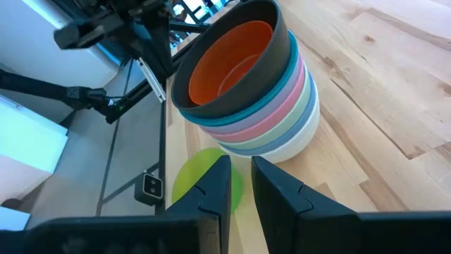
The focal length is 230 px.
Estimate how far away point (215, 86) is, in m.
0.311
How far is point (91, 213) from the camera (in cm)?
221.5
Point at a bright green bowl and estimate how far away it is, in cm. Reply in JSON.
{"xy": [194, 168], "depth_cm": 39.9}
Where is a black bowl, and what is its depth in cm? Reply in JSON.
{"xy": [256, 84], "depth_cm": 20.4}
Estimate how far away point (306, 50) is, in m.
0.439
